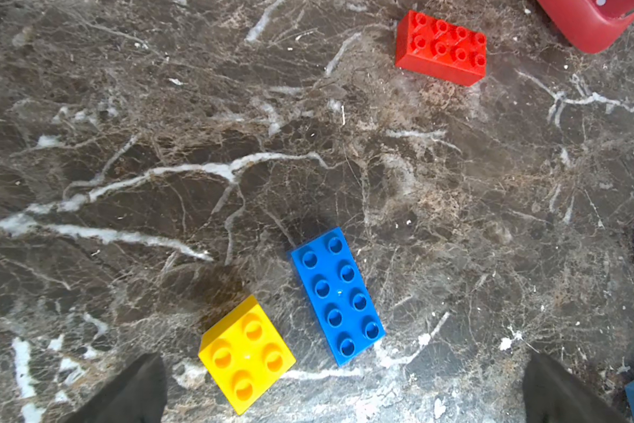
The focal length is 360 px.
### Which one are the fingertips closer to: the yellow brick located at (247, 353) or the long blue brick located at (338, 294)?
The yellow brick.

